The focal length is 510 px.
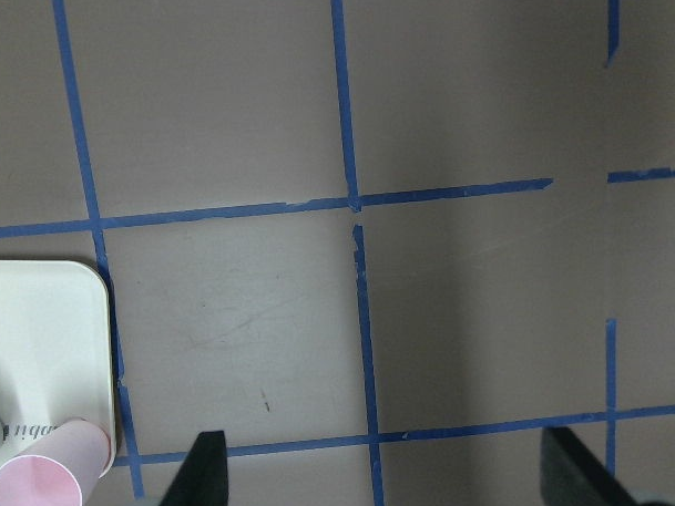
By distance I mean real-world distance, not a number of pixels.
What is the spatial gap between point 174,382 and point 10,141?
0.869 feet

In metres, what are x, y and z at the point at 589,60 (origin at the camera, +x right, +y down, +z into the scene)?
(0.225, -0.172, 0.458)

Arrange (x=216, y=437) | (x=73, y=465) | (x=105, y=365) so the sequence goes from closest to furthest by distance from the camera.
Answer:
(x=216, y=437), (x=73, y=465), (x=105, y=365)

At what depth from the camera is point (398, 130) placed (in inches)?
18.27

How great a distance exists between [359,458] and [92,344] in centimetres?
28.2

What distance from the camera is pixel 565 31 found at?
454 mm

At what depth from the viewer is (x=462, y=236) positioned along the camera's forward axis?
481 mm

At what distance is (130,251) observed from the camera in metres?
0.477

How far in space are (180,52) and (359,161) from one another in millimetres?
183

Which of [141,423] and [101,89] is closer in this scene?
[101,89]

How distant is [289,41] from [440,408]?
0.373 metres

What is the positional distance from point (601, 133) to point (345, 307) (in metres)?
0.285

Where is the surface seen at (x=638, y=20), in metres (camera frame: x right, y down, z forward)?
(0.268, -0.207, 0.453)

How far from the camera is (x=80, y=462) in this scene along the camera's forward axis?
1.441 ft

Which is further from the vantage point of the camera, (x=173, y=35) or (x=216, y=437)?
(x=173, y=35)

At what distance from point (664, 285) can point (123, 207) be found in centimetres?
51.7

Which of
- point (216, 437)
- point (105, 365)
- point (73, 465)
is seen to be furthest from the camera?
point (105, 365)

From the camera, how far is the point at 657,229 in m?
0.485

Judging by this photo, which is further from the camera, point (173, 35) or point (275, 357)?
point (275, 357)

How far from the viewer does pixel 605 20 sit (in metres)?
0.453

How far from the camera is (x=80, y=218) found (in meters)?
0.471

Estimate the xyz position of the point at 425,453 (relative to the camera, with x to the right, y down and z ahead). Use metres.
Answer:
(0.088, 0.202, 0.517)

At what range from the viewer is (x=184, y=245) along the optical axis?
47.7cm
